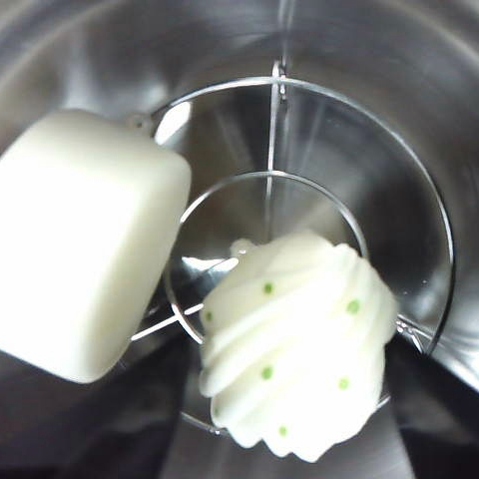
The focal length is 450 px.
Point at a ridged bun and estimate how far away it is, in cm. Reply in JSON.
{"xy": [297, 344], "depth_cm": 10.1}
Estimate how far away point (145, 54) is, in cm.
12.2
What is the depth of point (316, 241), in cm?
10.7
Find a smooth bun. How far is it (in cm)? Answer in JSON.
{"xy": [69, 244], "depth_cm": 8.7}
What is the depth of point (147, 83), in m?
0.127
